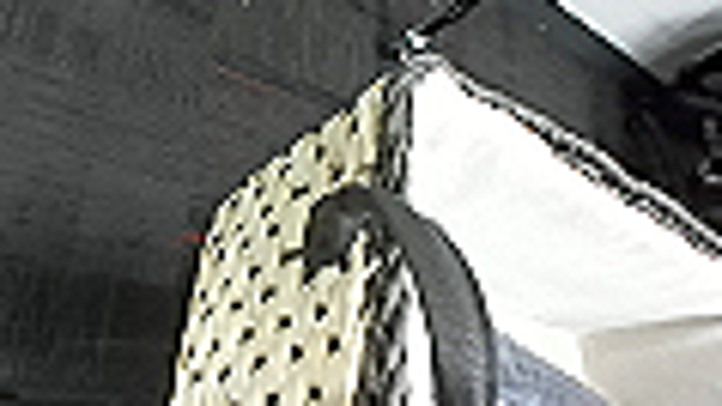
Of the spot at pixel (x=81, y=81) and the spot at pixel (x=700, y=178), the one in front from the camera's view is the spot at pixel (x=81, y=81).
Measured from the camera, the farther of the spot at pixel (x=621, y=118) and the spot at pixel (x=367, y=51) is the spot at pixel (x=621, y=118).
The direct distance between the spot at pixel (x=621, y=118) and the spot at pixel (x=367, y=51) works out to 123.3 cm.
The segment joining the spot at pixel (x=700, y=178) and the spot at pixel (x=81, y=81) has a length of 210.6 cm.
